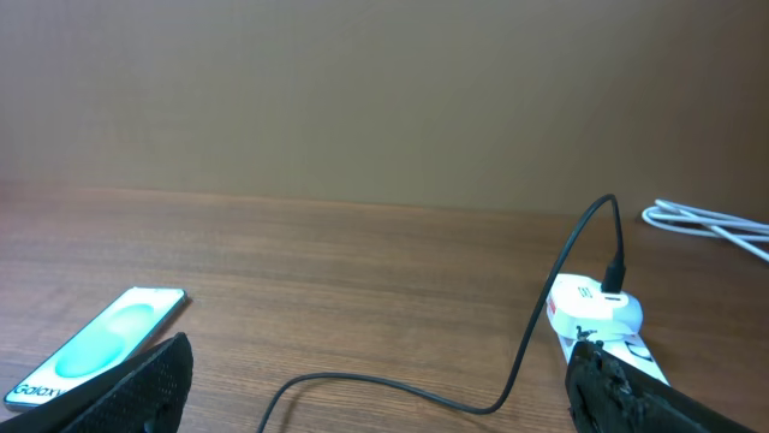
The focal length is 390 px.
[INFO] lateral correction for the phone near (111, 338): Left.
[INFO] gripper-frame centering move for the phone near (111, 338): Left by 24.4 cm, down by 17.4 cm.
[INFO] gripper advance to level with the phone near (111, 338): 19.7 cm.
